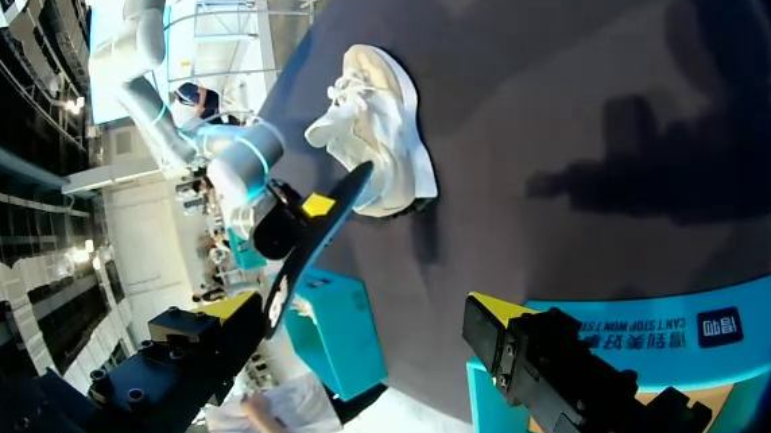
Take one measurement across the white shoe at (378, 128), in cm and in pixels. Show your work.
True size ≈ 15.8 cm
Endpoints: (311, 144), (416, 120)
Apparent size = √((416 − 311)² + (144 − 120)²) = 108 px
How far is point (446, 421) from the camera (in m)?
1.648
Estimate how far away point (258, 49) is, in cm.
286.7
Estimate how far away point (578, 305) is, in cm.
24.4
